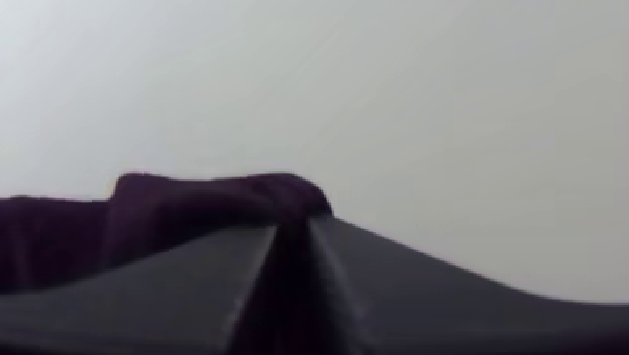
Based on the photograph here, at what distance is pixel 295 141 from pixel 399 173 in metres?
0.10

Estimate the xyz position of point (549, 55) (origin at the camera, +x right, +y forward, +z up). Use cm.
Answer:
(22.0, 47.5, 10.7)

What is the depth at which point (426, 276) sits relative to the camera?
6.6 cm

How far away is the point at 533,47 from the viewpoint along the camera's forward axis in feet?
1.56

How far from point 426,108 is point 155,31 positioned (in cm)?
28.2

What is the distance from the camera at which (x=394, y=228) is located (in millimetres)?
509

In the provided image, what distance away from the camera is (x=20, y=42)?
1.862 feet

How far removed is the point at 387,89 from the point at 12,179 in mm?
428

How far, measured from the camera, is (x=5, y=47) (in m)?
0.57

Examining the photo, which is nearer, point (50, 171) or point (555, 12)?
point (555, 12)

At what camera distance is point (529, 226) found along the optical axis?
0.49 m

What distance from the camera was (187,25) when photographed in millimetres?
532

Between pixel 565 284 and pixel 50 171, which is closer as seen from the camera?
pixel 565 284

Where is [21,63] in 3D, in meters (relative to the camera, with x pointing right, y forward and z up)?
(-0.338, 0.567, 0.120)

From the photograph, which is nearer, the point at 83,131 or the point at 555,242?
the point at 555,242

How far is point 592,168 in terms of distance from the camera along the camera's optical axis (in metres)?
0.48

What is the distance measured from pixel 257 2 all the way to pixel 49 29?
24.9 centimetres

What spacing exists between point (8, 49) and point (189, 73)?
0.24 m

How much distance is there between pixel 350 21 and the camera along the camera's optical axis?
1.653ft

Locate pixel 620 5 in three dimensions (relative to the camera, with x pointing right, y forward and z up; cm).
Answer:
(29.8, 45.8, 15.4)

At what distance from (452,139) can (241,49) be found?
21.9cm
